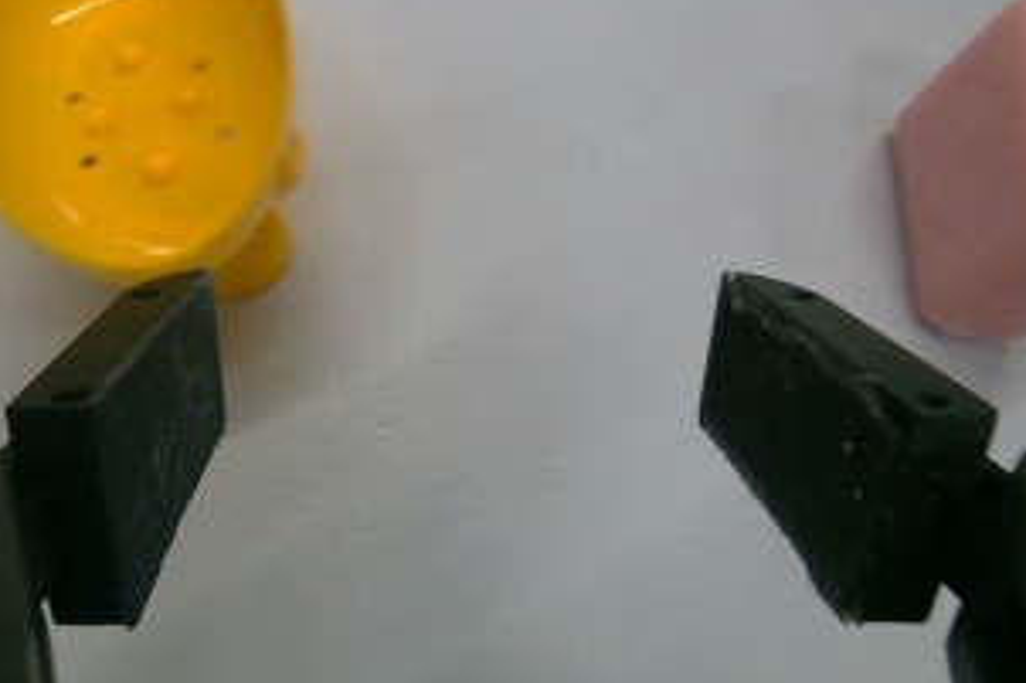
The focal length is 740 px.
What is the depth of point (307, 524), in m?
0.162
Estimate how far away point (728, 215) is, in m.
0.209
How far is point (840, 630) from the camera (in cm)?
16.1
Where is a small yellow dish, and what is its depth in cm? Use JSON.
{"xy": [103, 66], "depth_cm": 18.4}
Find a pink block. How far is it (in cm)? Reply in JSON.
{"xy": [1014, 137], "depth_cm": 17.2}
